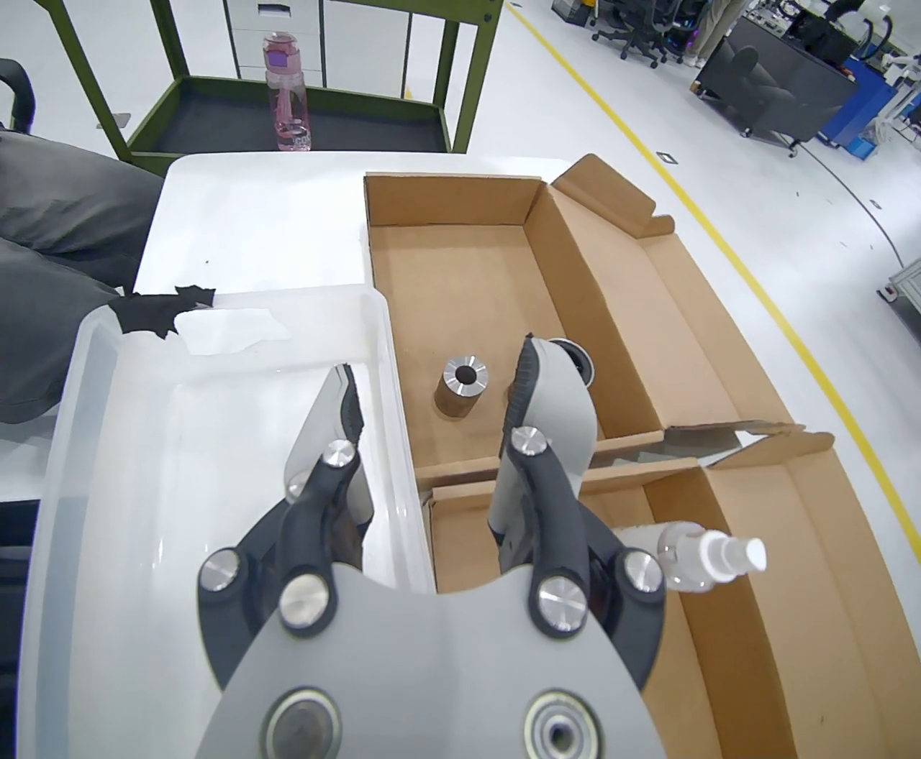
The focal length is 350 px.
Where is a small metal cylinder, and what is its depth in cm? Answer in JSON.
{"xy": [463, 387], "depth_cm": 27.8}
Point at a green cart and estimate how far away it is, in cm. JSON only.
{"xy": [472, 100], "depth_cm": 57.9}
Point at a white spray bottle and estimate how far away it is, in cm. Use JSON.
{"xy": [691, 557], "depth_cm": 18.1}
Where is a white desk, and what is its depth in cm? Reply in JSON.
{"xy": [250, 181], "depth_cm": 43.2}
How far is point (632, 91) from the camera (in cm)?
248.5
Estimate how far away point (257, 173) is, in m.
0.441
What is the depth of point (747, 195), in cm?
200.6
